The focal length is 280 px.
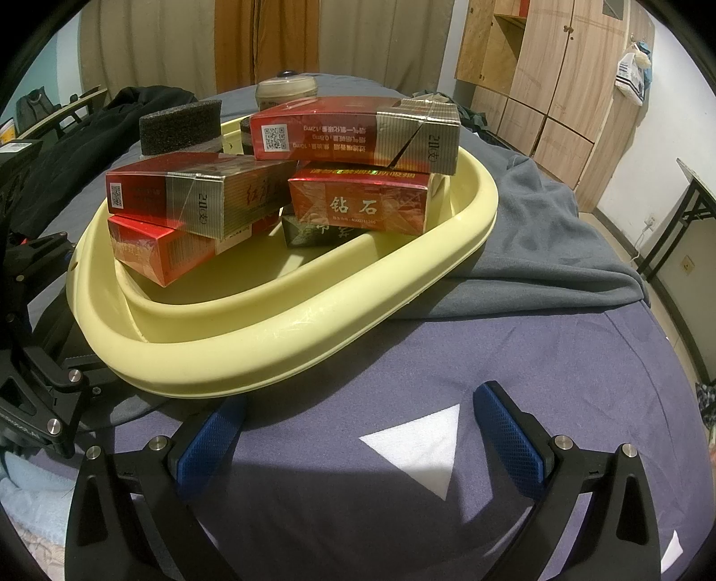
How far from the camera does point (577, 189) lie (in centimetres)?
111.4

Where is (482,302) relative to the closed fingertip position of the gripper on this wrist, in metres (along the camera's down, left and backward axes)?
(-0.035, -0.065, -0.005)

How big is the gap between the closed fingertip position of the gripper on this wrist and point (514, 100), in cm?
197.4

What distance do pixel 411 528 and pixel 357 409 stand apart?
0.053 meters

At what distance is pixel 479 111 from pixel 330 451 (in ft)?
7.350

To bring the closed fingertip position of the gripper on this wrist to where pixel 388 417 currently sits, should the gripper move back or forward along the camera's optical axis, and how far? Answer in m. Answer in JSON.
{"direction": "back", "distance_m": 0.030}

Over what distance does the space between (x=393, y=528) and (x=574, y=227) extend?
0.236 m

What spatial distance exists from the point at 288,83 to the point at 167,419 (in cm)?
23.4

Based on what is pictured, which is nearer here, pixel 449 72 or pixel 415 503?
pixel 415 503

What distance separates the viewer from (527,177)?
20.1cm

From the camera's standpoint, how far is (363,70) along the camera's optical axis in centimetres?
127.3

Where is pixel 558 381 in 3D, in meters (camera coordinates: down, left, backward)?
(0.044, -0.108, -0.112)

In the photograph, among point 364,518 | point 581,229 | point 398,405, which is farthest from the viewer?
point 581,229

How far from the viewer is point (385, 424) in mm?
98

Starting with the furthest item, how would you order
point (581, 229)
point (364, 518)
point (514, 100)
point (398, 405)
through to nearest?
point (514, 100) > point (581, 229) > point (398, 405) > point (364, 518)

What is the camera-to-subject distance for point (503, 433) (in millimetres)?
81

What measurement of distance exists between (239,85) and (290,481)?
60.88 inches

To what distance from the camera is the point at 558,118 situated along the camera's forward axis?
0.977m

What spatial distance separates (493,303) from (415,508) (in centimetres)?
10.8

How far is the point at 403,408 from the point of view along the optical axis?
103mm

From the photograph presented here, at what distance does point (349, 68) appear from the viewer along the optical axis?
1244 millimetres

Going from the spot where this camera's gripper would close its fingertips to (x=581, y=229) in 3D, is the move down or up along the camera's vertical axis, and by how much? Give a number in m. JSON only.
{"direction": "up", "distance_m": 0.095}

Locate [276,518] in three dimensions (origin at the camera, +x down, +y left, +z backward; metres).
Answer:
(0.077, 0.028, -0.071)

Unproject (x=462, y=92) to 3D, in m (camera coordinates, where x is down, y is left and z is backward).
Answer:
(-1.573, -0.809, -1.528)

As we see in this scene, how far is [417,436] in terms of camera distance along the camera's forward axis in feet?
0.314

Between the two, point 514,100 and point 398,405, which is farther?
point 514,100
